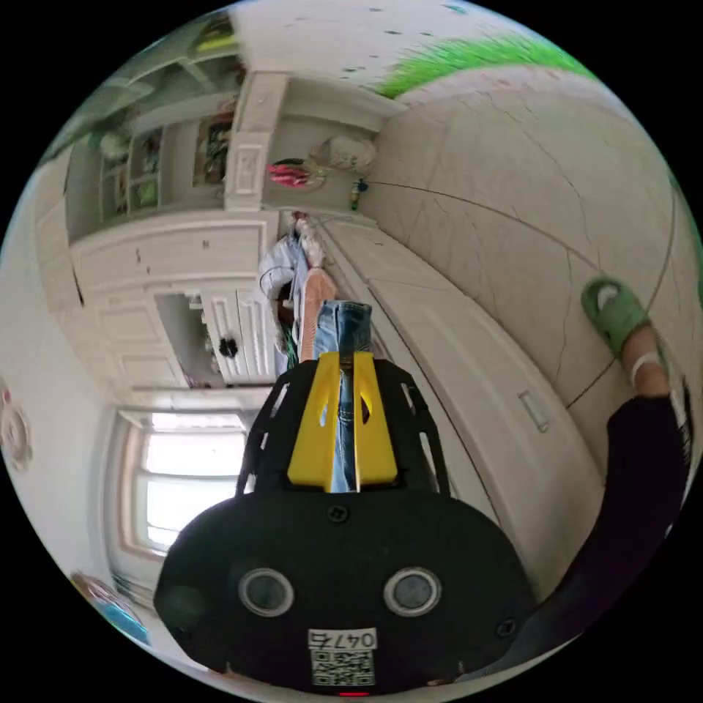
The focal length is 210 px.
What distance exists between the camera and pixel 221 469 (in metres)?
1.838

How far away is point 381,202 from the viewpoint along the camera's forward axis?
1054 millimetres

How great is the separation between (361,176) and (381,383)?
1759 mm

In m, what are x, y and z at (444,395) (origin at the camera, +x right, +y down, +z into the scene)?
(0.119, 0.051, 0.253)

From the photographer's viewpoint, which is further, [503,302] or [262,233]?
[262,233]

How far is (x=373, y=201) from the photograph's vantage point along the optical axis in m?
1.140

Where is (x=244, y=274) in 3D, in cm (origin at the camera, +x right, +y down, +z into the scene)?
(-65.6, -49.0, 108.4)

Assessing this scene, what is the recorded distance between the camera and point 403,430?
7.4 cm

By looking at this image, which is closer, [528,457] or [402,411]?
[402,411]

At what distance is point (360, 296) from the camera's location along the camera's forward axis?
14.30 inches

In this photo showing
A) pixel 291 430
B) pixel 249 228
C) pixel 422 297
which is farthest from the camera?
pixel 249 228

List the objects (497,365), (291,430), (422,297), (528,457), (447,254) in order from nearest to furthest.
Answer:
(291,430)
(528,457)
(497,365)
(422,297)
(447,254)

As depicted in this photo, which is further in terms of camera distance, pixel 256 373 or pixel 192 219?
pixel 256 373

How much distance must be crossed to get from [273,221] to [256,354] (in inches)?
39.52

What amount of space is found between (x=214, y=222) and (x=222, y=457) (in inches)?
90.70

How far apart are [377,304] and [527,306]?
0.419 meters

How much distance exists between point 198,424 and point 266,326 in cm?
152.5

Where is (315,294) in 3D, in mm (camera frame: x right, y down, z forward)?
(-89, -147, 465)

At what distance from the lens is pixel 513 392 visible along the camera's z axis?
30.2 centimetres

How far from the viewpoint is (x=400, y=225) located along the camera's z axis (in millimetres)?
912

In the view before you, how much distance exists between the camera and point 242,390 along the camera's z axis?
5.632 ft

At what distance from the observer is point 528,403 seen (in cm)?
29.2

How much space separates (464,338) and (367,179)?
1.488m
